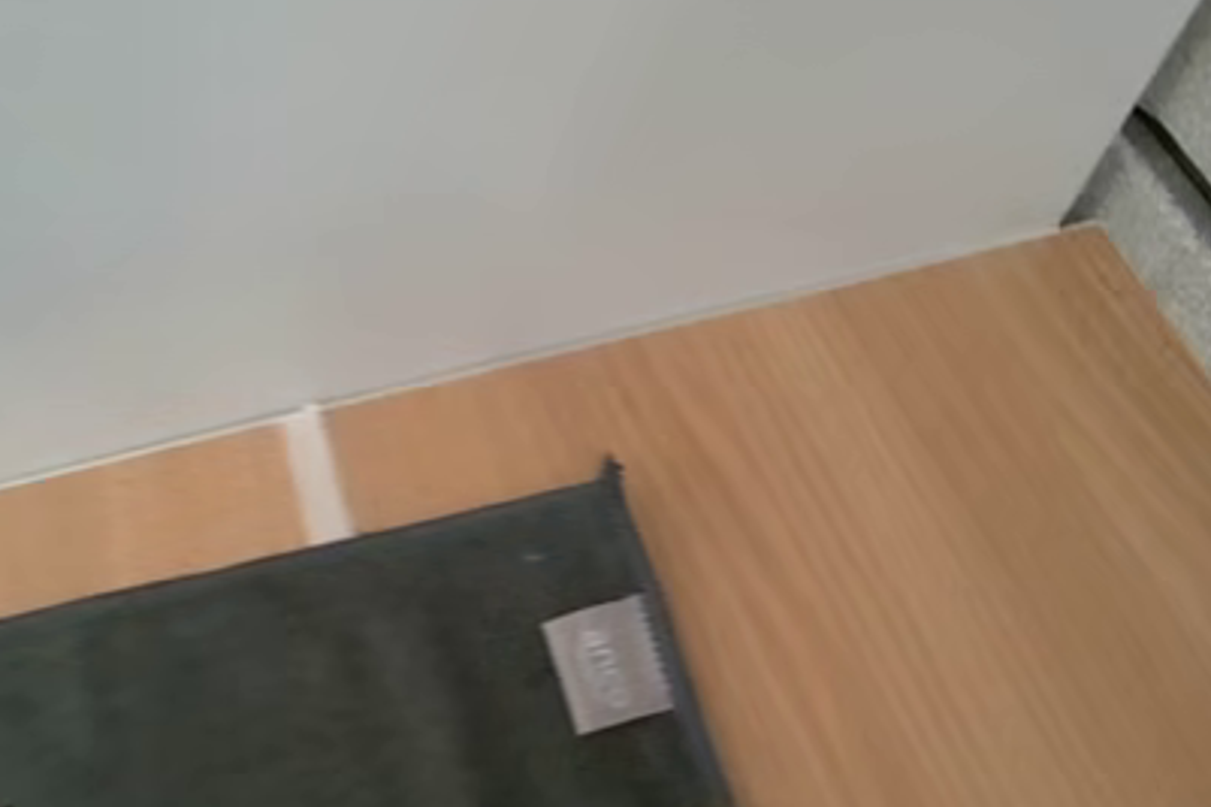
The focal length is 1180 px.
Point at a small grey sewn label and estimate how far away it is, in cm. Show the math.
Location: (605, 651)
Edge pixels: (592, 609), (624, 720)
Size in the image = sqrt((624 - 592)^2 + (720 - 609)^2) = 116 px
True size ≈ 2.9 cm
Distance = focal length * true size / size in the image = 1180 * 2.9 / 116 = 29.5 cm
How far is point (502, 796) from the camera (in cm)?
27.6
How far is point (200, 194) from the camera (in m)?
0.252
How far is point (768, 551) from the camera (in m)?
0.307
